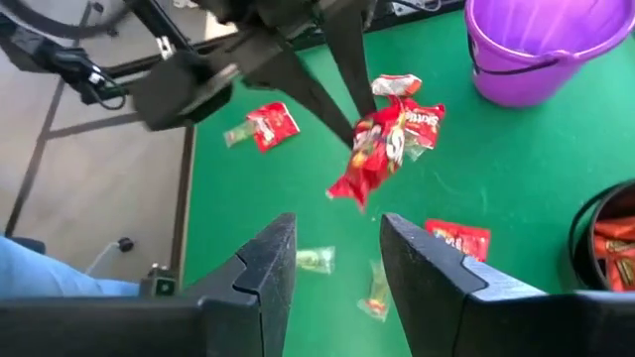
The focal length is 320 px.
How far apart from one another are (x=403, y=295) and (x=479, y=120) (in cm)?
45.1

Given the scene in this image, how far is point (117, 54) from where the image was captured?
199.8 cm

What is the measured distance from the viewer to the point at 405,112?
0.485 m

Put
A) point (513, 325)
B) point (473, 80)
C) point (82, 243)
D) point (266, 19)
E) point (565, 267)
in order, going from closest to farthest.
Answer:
point (513, 325) < point (266, 19) < point (565, 267) < point (473, 80) < point (82, 243)

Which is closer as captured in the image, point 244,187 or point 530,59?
point 530,59

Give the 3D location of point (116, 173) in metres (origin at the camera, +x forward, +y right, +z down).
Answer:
(1.712, -1.057, -0.016)

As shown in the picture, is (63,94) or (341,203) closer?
(341,203)

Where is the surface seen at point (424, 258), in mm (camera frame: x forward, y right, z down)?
(74, 25, 19)

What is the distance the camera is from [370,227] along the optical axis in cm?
44.4

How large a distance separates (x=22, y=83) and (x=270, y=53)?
301.7cm

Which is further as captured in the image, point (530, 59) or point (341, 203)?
point (341, 203)

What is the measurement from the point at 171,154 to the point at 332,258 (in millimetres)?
1467

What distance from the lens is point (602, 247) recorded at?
1.134ft

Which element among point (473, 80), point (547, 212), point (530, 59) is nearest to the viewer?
point (530, 59)

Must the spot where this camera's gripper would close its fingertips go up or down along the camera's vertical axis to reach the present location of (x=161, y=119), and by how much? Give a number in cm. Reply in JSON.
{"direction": "up", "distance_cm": 4.7}

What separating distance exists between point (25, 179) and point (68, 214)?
1.590ft

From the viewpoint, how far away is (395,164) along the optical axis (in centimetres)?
15.9

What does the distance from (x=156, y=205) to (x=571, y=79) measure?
5.288ft

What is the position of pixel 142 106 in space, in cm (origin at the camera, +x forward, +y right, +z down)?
(16.4, -8.8, -3.5)

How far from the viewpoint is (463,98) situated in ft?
1.596

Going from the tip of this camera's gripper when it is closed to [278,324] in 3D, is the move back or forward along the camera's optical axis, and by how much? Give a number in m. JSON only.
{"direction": "back", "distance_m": 0.032}

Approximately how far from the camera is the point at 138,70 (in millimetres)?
691

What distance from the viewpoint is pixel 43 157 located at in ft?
6.285

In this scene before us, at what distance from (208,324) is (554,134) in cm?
52.4

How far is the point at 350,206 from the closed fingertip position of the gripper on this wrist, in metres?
0.357

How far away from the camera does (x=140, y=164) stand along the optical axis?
5.559ft

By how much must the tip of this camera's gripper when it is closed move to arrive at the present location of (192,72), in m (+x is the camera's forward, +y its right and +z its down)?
(0.052, -0.071, -0.070)
